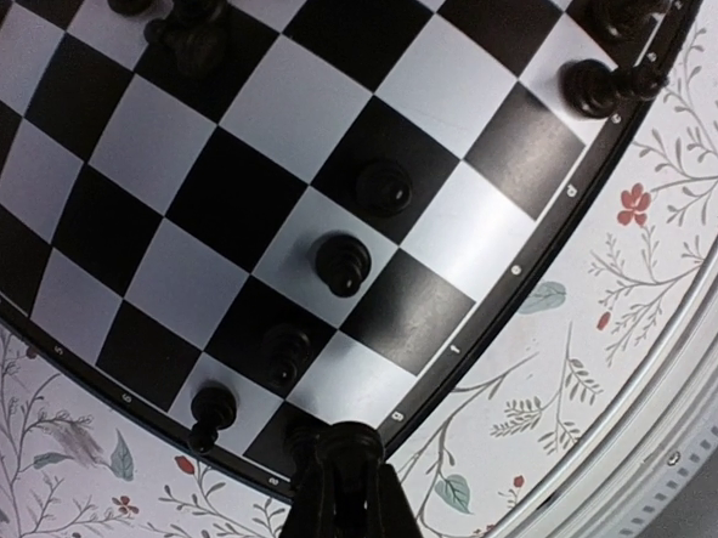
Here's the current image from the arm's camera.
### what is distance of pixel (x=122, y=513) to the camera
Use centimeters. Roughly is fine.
17 cm

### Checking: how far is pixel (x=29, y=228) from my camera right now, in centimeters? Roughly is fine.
11 cm

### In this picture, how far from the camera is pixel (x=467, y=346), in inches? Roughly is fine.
5 in

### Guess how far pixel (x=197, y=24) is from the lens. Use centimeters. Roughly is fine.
9 cm

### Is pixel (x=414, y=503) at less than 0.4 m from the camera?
Yes

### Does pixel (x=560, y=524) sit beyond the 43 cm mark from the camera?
No

